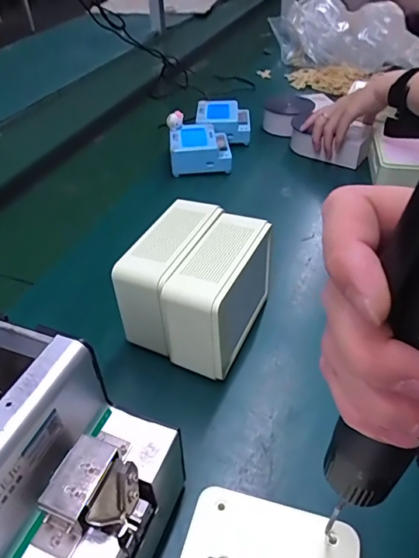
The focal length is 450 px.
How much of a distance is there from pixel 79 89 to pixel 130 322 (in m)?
0.841

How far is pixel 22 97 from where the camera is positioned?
1.254 metres

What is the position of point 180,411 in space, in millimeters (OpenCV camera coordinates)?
(-26, 119, 401)

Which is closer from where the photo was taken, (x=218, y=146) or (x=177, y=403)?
(x=177, y=403)

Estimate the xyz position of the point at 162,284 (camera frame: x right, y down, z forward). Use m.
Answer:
(-0.040, 0.004, 0.381)

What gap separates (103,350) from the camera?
17.92 inches

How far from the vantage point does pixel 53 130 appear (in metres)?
1.026

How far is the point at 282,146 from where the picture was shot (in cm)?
81.8

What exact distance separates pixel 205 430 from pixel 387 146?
1.746 feet

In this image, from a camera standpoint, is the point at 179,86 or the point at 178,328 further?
the point at 179,86

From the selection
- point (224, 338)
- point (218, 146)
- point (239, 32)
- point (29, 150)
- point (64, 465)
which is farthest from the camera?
point (239, 32)

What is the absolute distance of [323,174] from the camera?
0.752 m

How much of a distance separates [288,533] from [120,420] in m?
0.128

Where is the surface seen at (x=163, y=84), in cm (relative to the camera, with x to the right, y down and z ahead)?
(-11.3, -47.8, 109.6)

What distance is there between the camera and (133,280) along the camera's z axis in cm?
39.1

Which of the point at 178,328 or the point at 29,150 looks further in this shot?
the point at 29,150

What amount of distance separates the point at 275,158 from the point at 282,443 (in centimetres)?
56.5

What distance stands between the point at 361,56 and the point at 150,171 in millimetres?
679

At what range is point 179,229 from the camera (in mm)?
437

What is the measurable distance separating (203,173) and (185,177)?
0.032 meters

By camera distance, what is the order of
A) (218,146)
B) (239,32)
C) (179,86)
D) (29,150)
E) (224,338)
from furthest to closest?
(239,32)
(179,86)
(29,150)
(218,146)
(224,338)

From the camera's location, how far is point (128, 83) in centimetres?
111.0

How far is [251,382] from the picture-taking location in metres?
0.426
